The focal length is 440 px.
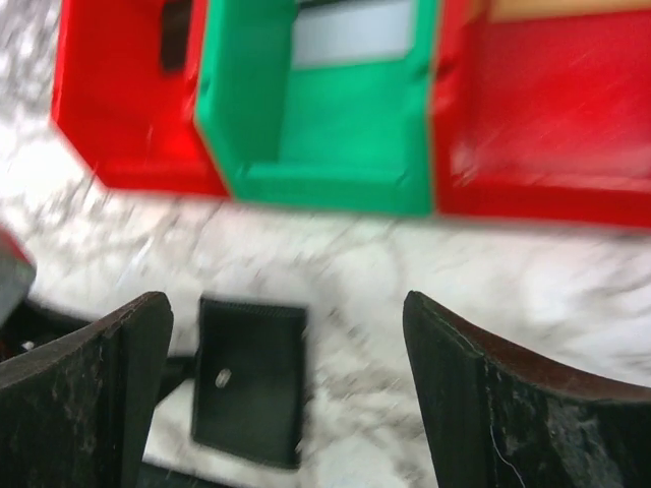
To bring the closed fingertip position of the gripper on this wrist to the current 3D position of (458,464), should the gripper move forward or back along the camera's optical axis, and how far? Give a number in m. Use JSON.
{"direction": "back", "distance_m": 0.048}

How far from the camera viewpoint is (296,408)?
274mm

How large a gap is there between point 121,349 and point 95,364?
0.046ft

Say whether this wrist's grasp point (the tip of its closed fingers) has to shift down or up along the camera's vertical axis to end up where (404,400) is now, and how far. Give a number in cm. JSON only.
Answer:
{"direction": "down", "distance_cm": 7.2}

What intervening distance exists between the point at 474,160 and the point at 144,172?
207 mm

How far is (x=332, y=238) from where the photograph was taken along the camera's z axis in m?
0.284

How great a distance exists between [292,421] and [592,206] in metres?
0.201

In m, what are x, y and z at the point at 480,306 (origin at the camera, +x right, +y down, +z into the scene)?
(0.085, 0.035, 0.249)

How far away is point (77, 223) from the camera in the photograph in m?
0.373

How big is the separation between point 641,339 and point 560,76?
138 millimetres

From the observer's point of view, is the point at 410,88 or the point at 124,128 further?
the point at 124,128

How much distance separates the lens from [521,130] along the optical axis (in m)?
0.243

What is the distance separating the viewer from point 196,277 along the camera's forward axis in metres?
0.323

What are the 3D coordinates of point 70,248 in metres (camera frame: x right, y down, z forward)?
(-0.225, 0.004, 0.375)

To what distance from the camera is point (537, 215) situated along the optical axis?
20.9 cm

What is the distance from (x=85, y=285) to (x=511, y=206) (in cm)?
33.6

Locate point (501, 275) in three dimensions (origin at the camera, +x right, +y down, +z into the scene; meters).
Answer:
(0.096, 0.017, 0.246)

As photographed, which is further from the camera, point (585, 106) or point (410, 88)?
point (585, 106)

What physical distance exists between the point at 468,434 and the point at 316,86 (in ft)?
0.806

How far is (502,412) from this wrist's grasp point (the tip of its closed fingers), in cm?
8.4

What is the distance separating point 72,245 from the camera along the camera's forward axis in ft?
1.229

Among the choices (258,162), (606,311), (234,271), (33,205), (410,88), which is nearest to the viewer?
(410,88)

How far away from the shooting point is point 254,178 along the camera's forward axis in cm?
25.6

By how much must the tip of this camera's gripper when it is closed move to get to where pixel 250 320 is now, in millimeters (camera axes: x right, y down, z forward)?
(-35, 29, 132)

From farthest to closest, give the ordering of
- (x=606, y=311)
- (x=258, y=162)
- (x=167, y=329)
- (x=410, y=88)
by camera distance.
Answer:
(x=258, y=162)
(x=606, y=311)
(x=410, y=88)
(x=167, y=329)

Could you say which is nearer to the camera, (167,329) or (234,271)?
(167,329)

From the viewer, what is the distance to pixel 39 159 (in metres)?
0.397
